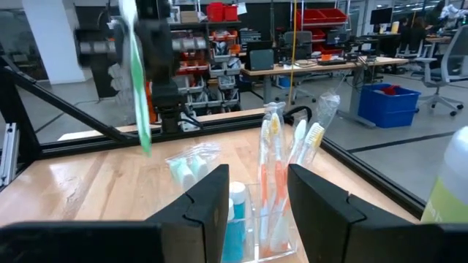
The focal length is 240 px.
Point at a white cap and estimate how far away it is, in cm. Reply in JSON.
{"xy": [238, 193], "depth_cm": 30.1}
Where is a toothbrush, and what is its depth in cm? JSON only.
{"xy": [265, 124], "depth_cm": 34.3}
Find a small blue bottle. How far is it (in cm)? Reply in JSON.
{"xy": [232, 248], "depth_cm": 29.7}
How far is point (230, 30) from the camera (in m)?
2.26
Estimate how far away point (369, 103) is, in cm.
288.5
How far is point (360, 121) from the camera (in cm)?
294.8
